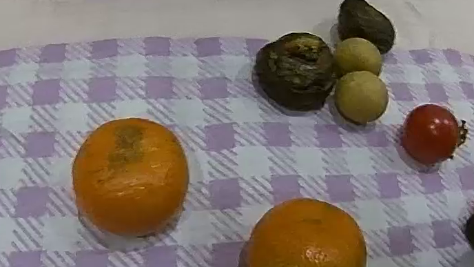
Q1. Check this for me: is the orange at pixel (130,172) narrower than 0.089 m?
A1. yes

Q2. In the picture, would the orange at pixel (130,172) be moved right or left to get to the dark wrinkled fruit at pixel (295,69)?
A2. right

Q3. Moving the orange at pixel (130,172) toward the dark wrinkled fruit at pixel (295,69): up or down, as seen in the picture?
A3. up

